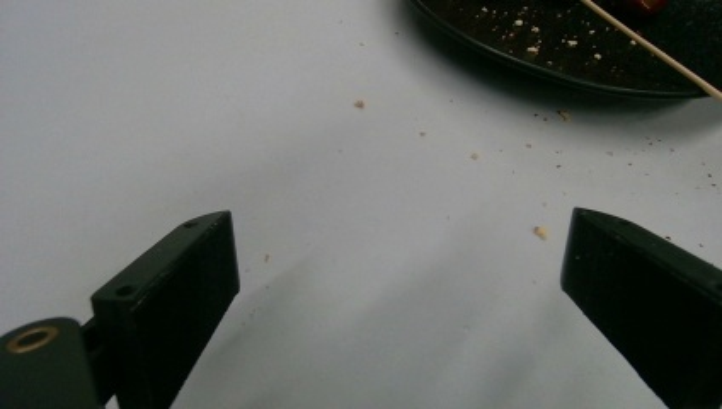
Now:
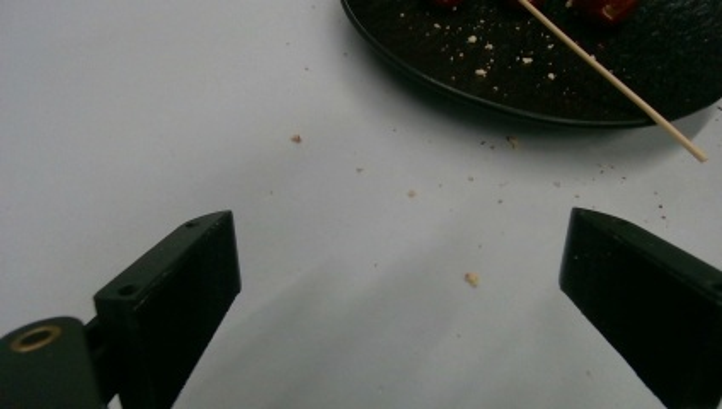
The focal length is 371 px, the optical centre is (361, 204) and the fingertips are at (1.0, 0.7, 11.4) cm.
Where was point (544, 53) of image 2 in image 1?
[587, 37]
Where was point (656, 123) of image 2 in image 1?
[708, 94]
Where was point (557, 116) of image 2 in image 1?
[612, 85]
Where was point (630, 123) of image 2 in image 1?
[683, 94]
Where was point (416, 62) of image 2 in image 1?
[474, 36]
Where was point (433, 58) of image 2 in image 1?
[486, 35]
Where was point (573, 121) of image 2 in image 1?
[628, 90]
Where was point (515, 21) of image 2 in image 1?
[556, 9]
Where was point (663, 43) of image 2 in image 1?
[698, 31]
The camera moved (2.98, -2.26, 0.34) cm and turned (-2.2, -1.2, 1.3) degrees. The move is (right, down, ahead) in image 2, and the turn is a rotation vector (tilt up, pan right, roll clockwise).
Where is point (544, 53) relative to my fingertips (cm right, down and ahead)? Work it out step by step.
Match in image 1: (587, 37)
Lens distortion: small
Without the rotation = (587, 37) rotated by (2.2, 1.2, -1.3) degrees = (598, 12)
Shift in x = 598 - 544 = 54 px
Pixels from centre = 598 - 361 = 237 px
Depth = (focal length * move right - pixels from centre * move ahead) / shift = (371 * 2.98 - 237 * 0.34) / 54 = (1105.58 - 80.58) / 54 = 1025 / 54 = 19.0 cm
Right of the camera = (x - centre x) * depth / focal length = (544 - 361) * 19.0 / 371 = 9.4 cm
Down from the camera = (y - centre y) * depth / focal length = (53 - 204) * 19.0 / 371 = -7.7 cm
Offset = (right, down, depth) - fingertips = (9.4, -7.7, 19.0) - (1.0, 0.7, 11.4) = (8.4, -8.4, 7.6) cm
Between the fingers? no
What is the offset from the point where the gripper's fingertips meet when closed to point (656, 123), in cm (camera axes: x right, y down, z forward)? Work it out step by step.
Match in image 1: (708, 94)
Lens distortion: small
Without the rotation = (708, 94) rotated by (2.2, 1.2, -1.3) degrees = (725, 68)
Shift in x = 725 - 656 = 69 px
Pixels from centre = 725 - 361 = 364 px
Depth = (focal length * move right - pixels from centre * move ahead) / shift = (371 * 2.98 - 364 * 0.34) / 69 = (1105.58 - 123.76) / 69 = 981.82 / 69 = 14.2 cm
Right of the camera = (x - centre x) * depth / focal length = (656 - 361) * 14.2 / 371 = 11.3 cm
Down from the camera = (y - centre y) * depth / focal length = (123 - 204) * 14.2 / 371 = -3.1 cm
Offset = (right, down, depth) - fingertips = (11.3, -3.1, 14.2) - (1.0, 0.7, 11.4) = (10.3, -3.8, 2.8) cm
Between the fingers? no
